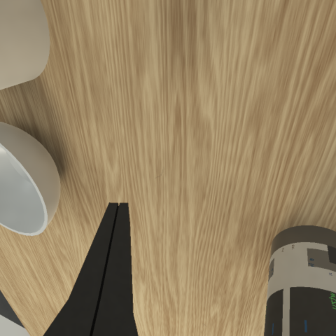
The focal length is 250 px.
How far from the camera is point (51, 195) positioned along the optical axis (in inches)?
7.79

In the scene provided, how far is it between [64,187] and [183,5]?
19.1cm

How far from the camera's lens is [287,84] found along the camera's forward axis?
0.13m

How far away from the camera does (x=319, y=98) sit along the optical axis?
0.416ft

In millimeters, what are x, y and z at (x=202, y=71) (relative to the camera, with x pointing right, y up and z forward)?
(19, 54, 141)

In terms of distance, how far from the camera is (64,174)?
0.24m

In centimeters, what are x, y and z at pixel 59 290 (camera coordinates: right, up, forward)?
(-17.1, -19.2, 39.4)

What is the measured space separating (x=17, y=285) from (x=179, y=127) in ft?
1.59

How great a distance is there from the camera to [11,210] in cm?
25.0

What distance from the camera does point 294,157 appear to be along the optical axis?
0.15m

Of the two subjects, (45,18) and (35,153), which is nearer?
(45,18)

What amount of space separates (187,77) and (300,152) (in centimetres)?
7.6

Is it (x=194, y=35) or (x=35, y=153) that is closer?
(x=194, y=35)

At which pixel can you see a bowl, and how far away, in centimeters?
(2,174), 25.2 centimeters

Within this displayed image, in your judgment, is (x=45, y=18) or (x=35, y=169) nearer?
(x=45, y=18)

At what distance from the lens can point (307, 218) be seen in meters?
0.16

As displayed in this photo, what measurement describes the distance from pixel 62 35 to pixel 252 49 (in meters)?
0.12

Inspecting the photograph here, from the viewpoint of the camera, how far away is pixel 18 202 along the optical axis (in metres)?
0.25
